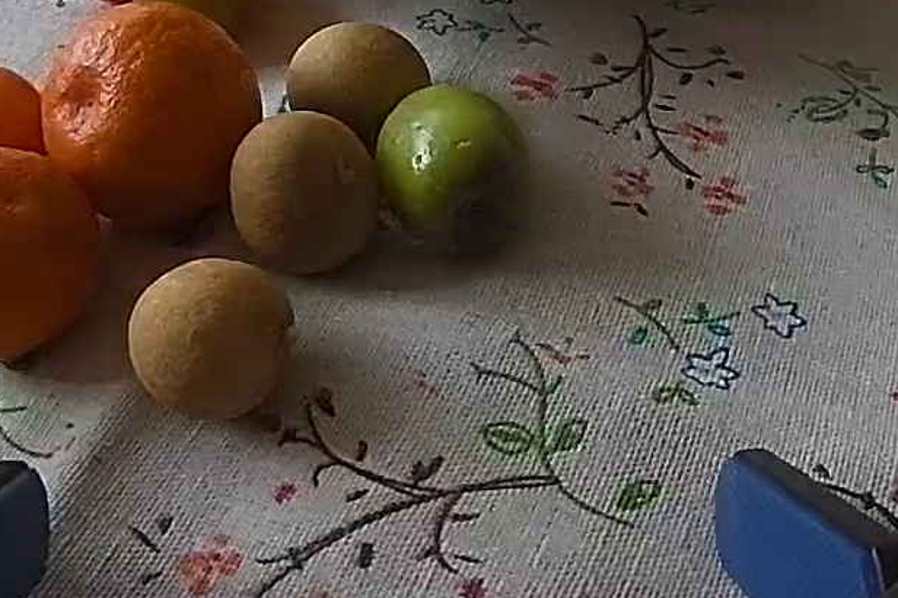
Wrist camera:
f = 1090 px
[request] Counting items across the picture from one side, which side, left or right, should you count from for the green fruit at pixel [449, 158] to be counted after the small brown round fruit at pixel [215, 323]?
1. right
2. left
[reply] 2. left
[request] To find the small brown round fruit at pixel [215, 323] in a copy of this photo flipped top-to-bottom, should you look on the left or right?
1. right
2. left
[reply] 2. left
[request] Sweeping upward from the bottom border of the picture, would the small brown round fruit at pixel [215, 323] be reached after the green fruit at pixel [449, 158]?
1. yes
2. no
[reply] 2. no
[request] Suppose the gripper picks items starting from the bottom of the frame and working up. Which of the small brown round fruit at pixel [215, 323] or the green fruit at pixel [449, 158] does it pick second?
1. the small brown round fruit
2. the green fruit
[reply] 2. the green fruit
